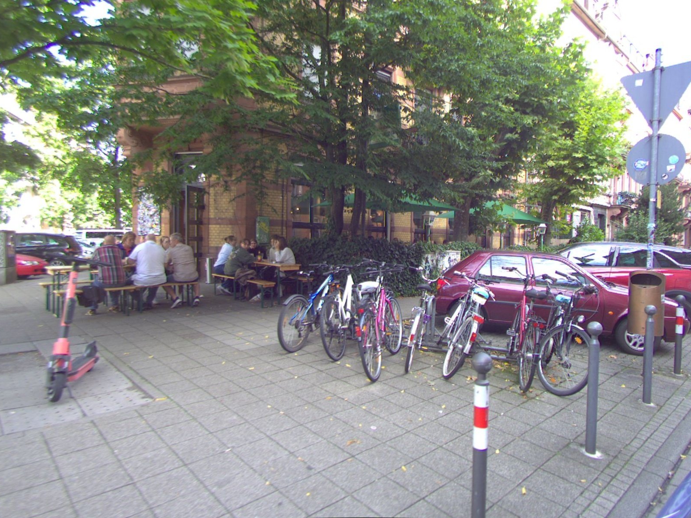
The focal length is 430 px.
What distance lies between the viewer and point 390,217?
13435 mm

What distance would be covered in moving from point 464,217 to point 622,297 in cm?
833

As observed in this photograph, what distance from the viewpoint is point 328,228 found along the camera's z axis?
33.1 ft

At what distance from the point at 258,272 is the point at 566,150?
1274 cm

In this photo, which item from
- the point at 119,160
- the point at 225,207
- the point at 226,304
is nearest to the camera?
the point at 119,160

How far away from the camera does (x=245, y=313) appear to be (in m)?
7.55

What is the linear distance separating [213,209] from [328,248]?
438 cm

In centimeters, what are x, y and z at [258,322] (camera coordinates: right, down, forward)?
(-137, 96, 680)

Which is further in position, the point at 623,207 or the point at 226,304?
the point at 623,207

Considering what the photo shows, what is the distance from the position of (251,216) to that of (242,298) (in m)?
3.66

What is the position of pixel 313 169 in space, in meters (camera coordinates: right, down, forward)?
(-0.56, -1.49, 7.48)

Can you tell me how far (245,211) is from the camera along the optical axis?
1212 centimetres

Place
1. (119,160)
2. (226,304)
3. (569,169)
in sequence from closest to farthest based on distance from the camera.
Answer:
(119,160) → (226,304) → (569,169)

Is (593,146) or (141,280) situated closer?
(141,280)

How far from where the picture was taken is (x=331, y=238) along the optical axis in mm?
9901

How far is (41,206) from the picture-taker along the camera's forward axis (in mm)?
51397

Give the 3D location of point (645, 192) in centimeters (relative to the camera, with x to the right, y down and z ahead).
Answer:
(2313, -497, 3204)

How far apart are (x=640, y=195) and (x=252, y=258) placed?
35.0m

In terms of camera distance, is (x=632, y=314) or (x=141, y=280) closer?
(x=632, y=314)

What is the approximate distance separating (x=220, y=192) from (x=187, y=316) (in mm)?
5734

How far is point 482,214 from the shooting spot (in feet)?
46.6

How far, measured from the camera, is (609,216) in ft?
103

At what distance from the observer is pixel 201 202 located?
40.9 feet
